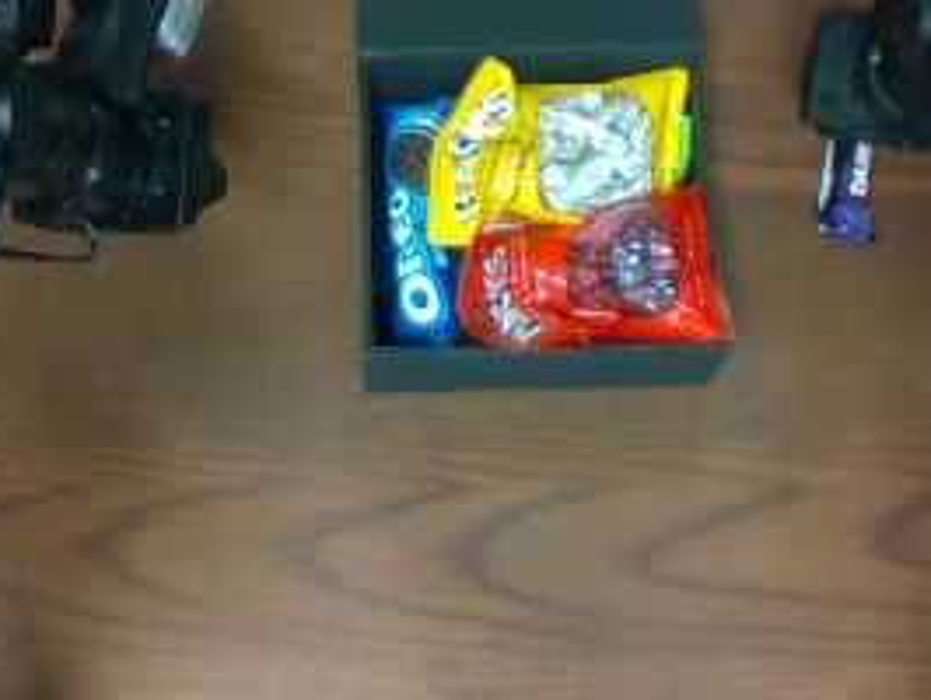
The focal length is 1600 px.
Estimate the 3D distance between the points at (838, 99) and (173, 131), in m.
0.38
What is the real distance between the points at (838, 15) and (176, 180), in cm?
38.8
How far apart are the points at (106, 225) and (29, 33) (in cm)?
12.1
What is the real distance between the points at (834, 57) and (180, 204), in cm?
38.2
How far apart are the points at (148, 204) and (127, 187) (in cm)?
1.3
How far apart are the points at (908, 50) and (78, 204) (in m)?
0.39
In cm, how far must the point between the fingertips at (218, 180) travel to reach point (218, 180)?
1.0
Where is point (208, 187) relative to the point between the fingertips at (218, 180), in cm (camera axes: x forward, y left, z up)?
-2.1, 0.3, -0.5
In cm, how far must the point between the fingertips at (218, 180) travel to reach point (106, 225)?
9.6
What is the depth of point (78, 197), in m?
0.72
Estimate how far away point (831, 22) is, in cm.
88.7
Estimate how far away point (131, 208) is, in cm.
74.9
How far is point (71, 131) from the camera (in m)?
0.70
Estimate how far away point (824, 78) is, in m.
0.89
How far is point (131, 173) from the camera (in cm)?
74.0
